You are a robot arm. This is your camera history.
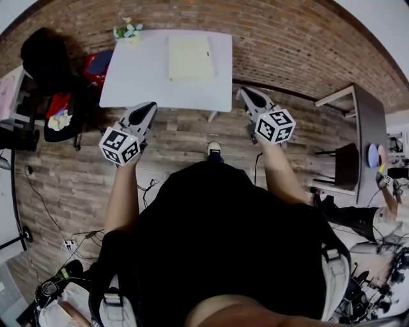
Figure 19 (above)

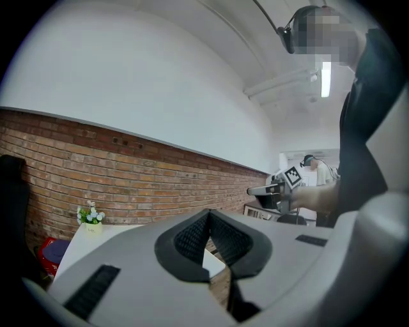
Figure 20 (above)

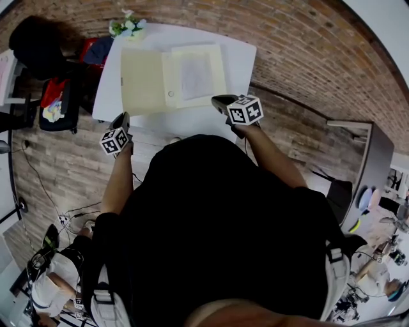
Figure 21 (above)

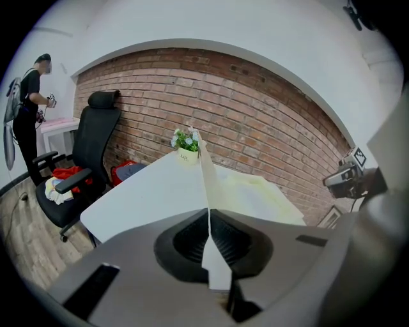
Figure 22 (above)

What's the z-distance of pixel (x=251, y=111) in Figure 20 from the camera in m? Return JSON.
{"estimate_m": 1.70}
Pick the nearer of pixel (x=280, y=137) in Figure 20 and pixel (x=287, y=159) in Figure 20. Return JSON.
{"estimate": "pixel (x=280, y=137) in Figure 20"}
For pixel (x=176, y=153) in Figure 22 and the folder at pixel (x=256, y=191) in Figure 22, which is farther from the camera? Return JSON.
{"estimate": "pixel (x=176, y=153) in Figure 22"}
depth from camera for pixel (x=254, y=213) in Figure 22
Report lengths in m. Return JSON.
{"estimate_m": 0.33}
